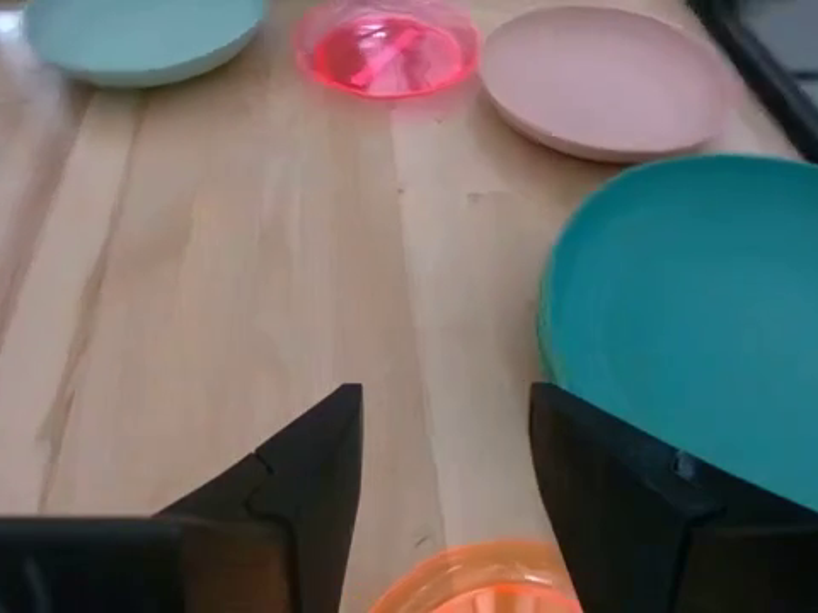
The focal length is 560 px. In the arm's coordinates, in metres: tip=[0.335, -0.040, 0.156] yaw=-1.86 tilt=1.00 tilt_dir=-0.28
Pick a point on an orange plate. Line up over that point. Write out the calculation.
Orange plate: at (483, 578)
Spot straight below the gripper: (418, 574)
Gap right in the picture ≈ 0.029 m
Gap up in the picture ≈ -0.002 m
Picture right, in the arm's axes = (cos(yaw), sin(yaw)) = (cos(-1.86), sin(-1.86)) = (-0.285, -0.958)
Picture up, in the arm's axes = (-sin(yaw), cos(yaw)) = (0.958, -0.285)
Move = gap right · picture right + gap up · picture up = 0.029 · (-0.285, -0.958) + (-0.002) · (0.958, -0.285) = (-0.010, -0.027) m
New position = tip + move = (0.335, -0.040) + (-0.010, -0.027) = (0.325, -0.067) m
Distance to move = √((-0.010)² + (-0.027)²) = 0.029 m
Lined up already (within 0.02 m)? 0.029 ≥ 0.02, so no
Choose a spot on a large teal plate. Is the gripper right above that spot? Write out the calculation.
Large teal plate: at (745, 324)
Spot straight below the gripper: (418, 574)
Gap right in the picture ≈ 0.181 m
Gap up in the picture ≈ 0.122 m
Picture right, in the arm's axes = (cos(yaw), sin(yaw)) = (cos(-1.86), sin(-1.86)) = (-0.285, -0.958)
Picture up, in the arm's axes = (-sin(yaw), cos(yaw)) = (0.958, -0.285)
Move = gap right · picture right + gap up · picture up = 0.181 · (-0.285, -0.958) + 0.122 · (0.958, -0.285) = (0.065, -0.208) m
New position = tip + move = (0.335, -0.040) + (0.065, -0.208) = (0.400, -0.248) m
Distance to move = √(0.065² + (-0.208)²) = 0.218 m
Lined up (within 0.02 m)? 0.218 ≥ 0.02, so no
